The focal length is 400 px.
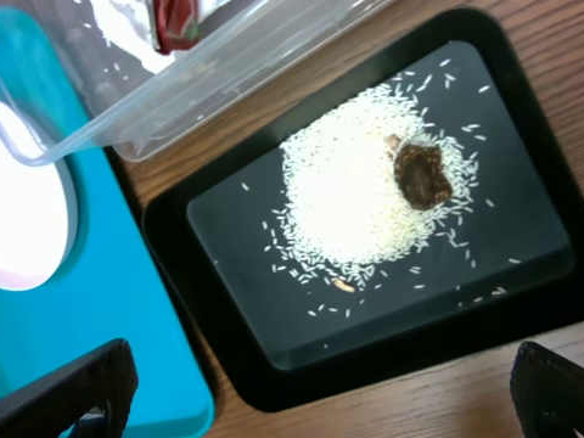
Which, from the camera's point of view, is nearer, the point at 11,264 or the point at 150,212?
the point at 150,212

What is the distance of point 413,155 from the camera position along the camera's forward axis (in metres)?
0.247

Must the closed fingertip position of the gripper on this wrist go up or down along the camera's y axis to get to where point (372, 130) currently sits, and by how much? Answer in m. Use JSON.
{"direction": "up", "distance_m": 0.094}

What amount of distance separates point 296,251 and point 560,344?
19.4 cm

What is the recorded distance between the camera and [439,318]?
0.279 meters

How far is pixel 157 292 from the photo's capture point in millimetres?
369

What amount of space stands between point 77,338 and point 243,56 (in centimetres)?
34.3

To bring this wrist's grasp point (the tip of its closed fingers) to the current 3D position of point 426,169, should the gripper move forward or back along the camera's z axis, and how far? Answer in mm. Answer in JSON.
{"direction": "forward", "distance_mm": 146}

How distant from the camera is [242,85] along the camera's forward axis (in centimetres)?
28.5

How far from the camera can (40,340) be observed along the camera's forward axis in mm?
446

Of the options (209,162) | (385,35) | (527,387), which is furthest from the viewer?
(209,162)

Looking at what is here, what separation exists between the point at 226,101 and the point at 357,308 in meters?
0.183

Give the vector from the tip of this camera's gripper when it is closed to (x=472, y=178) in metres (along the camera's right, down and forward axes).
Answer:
(0.109, -0.061, 0.151)

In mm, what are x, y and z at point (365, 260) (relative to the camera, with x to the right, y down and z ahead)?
(54, 31, 287)

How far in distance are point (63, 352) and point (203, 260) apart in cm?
22.4

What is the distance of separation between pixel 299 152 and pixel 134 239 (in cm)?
17.8

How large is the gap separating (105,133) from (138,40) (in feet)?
0.267

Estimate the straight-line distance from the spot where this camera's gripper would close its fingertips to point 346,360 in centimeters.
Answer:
23.4

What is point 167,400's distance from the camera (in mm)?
399

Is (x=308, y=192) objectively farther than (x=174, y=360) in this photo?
No

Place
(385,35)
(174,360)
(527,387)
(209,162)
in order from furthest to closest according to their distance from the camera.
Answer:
(174,360) → (209,162) → (385,35) → (527,387)

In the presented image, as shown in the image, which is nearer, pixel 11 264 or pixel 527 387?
pixel 527 387

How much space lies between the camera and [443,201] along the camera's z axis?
25.6cm

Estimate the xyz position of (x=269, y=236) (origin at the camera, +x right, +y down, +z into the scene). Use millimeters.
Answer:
(-17, 14, 312)

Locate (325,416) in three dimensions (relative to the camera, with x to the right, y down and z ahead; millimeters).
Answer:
(29, 169, 335)

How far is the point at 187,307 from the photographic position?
0.313 meters

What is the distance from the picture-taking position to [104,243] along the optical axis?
378 millimetres
